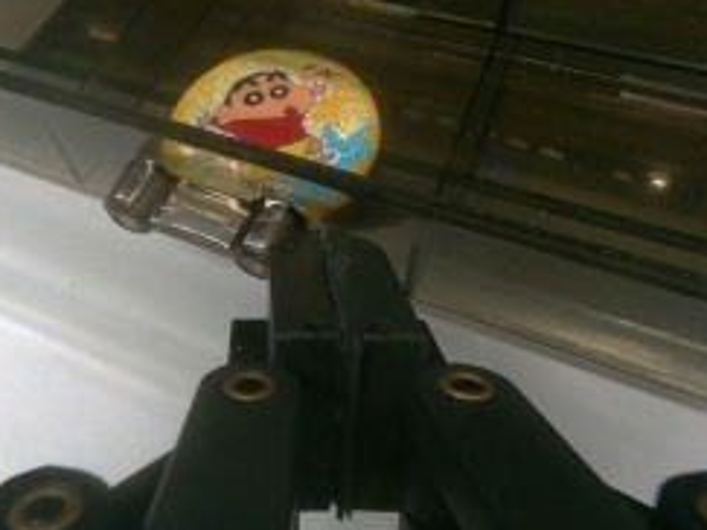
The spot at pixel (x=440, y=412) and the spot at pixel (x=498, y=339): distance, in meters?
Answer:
My estimate is 0.086 m.
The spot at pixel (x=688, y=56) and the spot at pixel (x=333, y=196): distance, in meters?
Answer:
My estimate is 0.054 m.
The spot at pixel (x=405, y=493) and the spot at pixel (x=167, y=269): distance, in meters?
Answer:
My estimate is 0.102 m.
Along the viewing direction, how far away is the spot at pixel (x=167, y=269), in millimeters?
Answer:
160 mm.
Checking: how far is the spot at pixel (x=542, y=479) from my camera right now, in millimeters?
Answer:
61 mm.
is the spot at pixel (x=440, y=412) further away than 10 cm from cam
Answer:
No.
